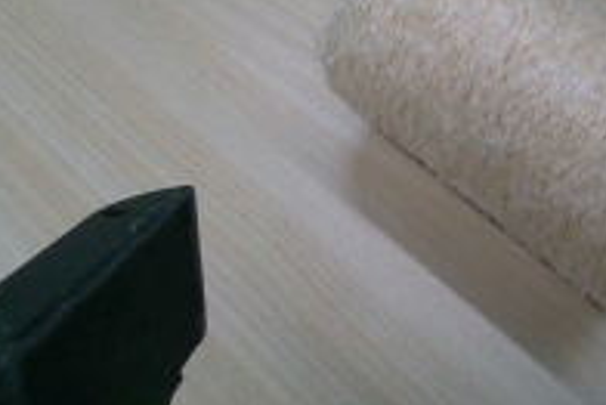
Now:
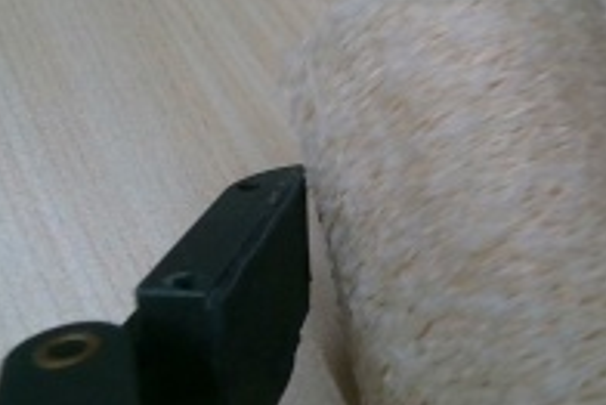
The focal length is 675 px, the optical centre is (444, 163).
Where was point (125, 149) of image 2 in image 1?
[206, 122]
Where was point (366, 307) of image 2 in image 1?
[441, 130]
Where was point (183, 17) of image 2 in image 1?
[217, 29]
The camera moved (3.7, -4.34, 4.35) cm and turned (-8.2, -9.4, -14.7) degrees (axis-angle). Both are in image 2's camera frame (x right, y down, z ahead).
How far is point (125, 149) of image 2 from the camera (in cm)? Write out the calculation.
In image 1: (206, 122)
Lens distortion: small
Without the rotation = (206, 122) rotated by (8.2, 9.4, 14.7) degrees = (349, -17)
Disparity in x = 349 − 125 = 224 px
Pixels from centre = 349 − 444 = -95 px
Depth = (focal length × move right − pixels from centre × move ahead) ÷ disparity = (675 × 3.7 − (-95) × 4.35) ÷ 224 = (2497.5 − (-413.25)) ÷ 224 = 2910.75 ÷ 224 = 13.0 cm
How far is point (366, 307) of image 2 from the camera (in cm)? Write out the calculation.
In image 1: (441, 130)
Lens distortion: small
Without the rotation = (441, 130) rotated by (8.2, 9.4, 14.7) degrees = (574, 46)
Disparity in y = 46 − 307 = -261 px
Pixels from centre = 46 − 163 = -117 px
Depth = (focal length × move down − pixels from centre × move ahead) ÷ disparity = (675 × (-4.34) − (-117) × 4.35) ÷ (-261) = (-2929.5 − (-508.95)) ÷ (-261) = -2420.55 ÷ (-261) = 9.3 cm
